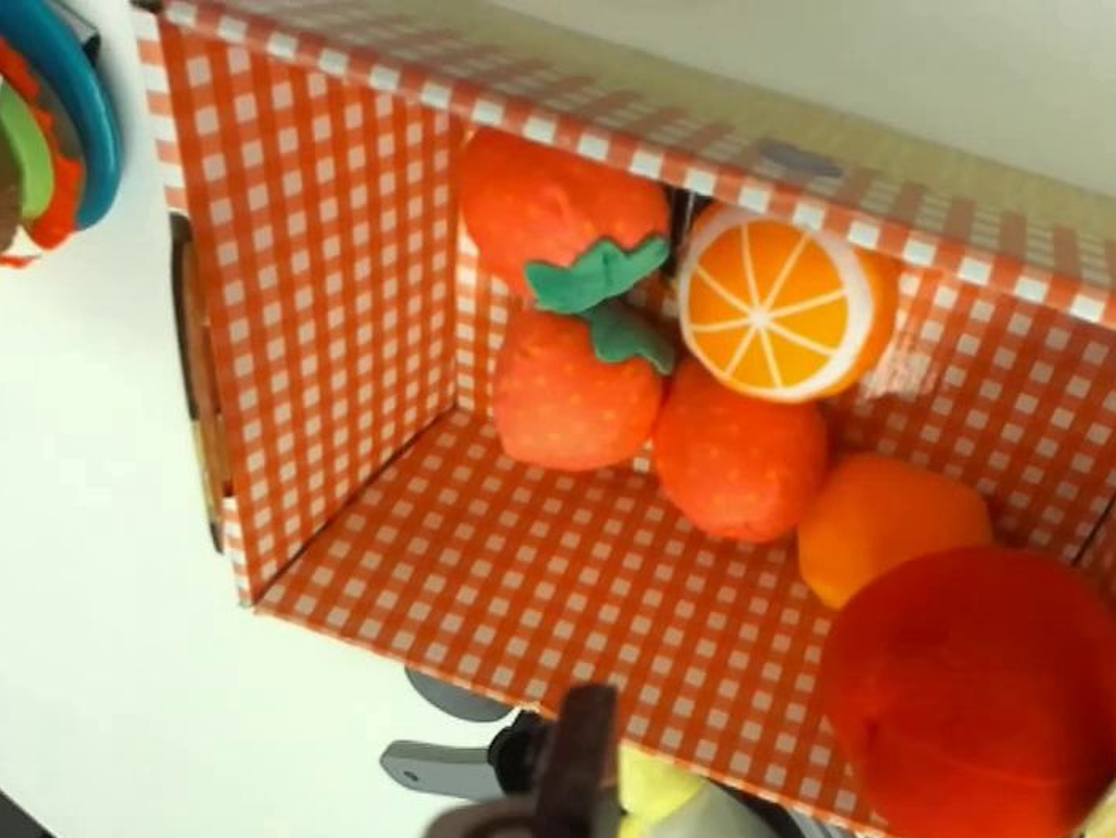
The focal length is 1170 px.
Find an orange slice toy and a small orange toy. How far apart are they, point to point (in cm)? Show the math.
Orange slice toy: at (777, 303), depth ≈ 29.2 cm
Small orange toy: at (897, 518), depth ≈ 33.2 cm
Difference in the image plane ≈ 6.3 cm
Depth difference = 33.2 - 29.2 = 4.0 cm
Total distance = √(difference in the image plane² + depth difference²) = √(6.3² + 4.0²) = 7.5 cm
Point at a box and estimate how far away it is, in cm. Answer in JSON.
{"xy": [316, 303], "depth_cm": 31.4}
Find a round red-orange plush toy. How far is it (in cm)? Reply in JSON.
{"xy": [984, 700], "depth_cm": 27.0}
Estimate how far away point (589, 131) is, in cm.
22.0
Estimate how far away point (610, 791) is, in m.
0.141
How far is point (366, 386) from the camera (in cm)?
35.3
